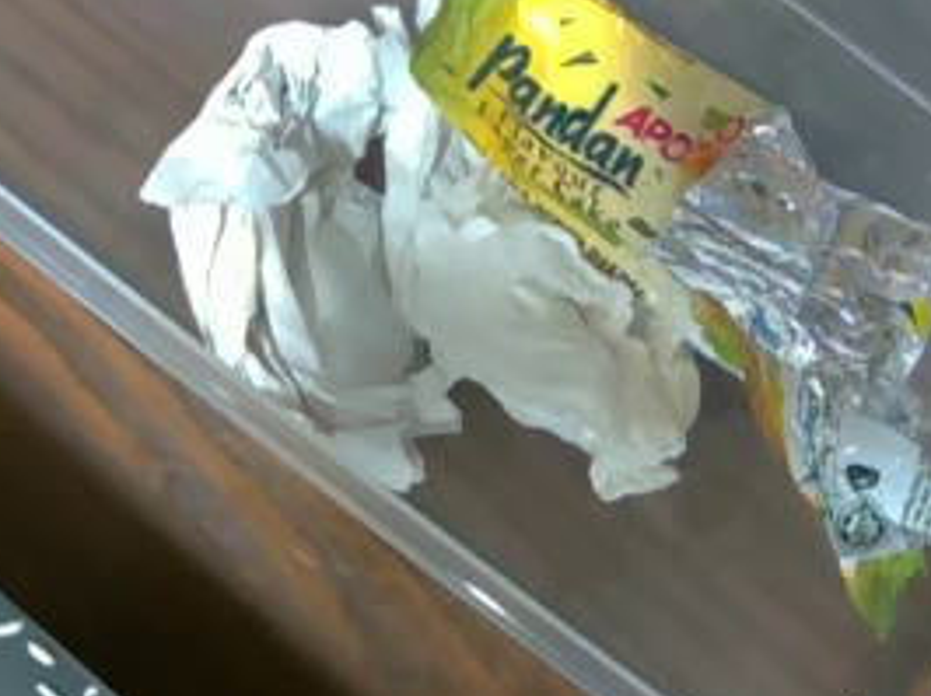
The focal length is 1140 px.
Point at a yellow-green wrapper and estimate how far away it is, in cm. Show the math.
Location: (656, 138)
Edge pixels: (432, 14), (687, 187)
Span in pixels = sqrt((687 - 432)^2 + (187 - 14)^2) = 308 px
Actual span: about 6.4 cm
Distance = focal length * actual span / span in pixels = 1140 * 6.4 / 308 = 23.7 cm
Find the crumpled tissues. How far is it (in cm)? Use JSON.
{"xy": [393, 292], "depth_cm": 24.0}
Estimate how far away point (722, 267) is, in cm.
22.1
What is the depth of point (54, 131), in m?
0.264
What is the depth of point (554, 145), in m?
0.234
